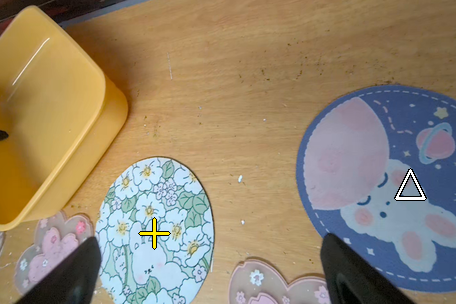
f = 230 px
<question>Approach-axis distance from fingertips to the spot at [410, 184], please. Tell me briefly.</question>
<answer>10.4 cm more.</answer>
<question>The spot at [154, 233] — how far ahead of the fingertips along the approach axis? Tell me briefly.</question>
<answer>The spot at [154, 233]: 13.8 cm.</answer>
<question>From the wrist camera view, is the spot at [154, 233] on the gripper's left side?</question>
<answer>Yep</answer>
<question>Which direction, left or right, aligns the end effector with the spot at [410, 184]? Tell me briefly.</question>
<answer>Right, as far as I can tell.</answer>
